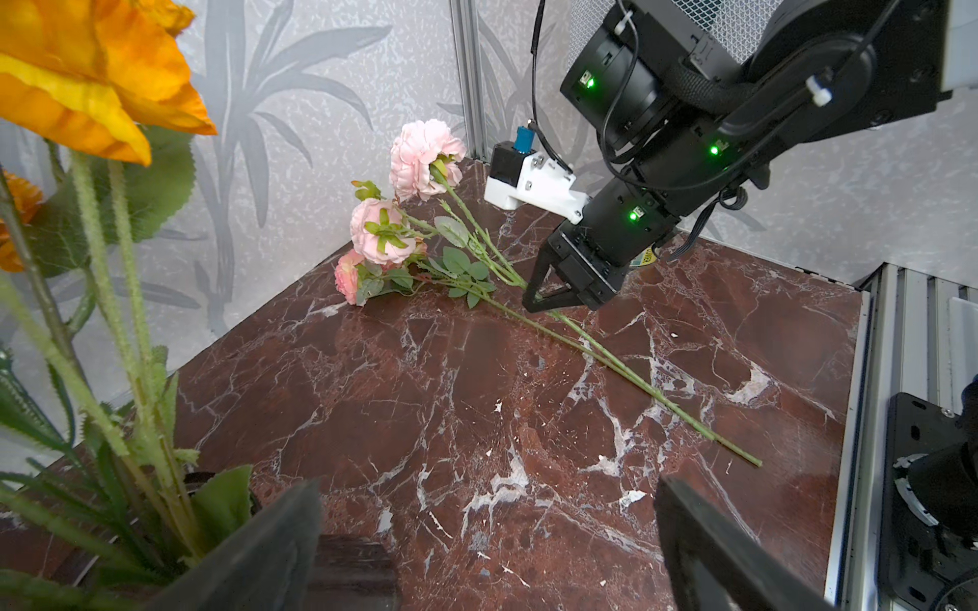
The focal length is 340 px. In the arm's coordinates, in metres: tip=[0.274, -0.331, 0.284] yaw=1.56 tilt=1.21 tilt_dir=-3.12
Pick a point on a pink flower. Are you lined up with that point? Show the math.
Pink flower: pixel (423, 159)
Going straight down, the gripper lands at: (511, 592)
Gap right in the picture: about -0.067 m
Gap up in the picture: about 0.295 m
Picture right, in the arm's axes = (cos(yaw), sin(yaw)) = (cos(1.56), sin(1.56)) = (0.011, 1.000)
Picture up, in the arm's axes = (-sin(yaw), cos(yaw)) = (-1.000, 0.011)
Move = gap right * picture right + gap up * picture up = -0.067 * (0.011, 1.000) + 0.295 * (-1.000, 0.011) = (-0.296, -0.064) m
New position = tip + move = (0.274, -0.331) + (-0.296, -0.064) = (-0.022, -0.395) m
Distance to move = sqrt((-0.296)^2 + (-0.064)^2) = 0.303 m
Lined up (within 0.02 m)? 0.303 >= 0.02, so no
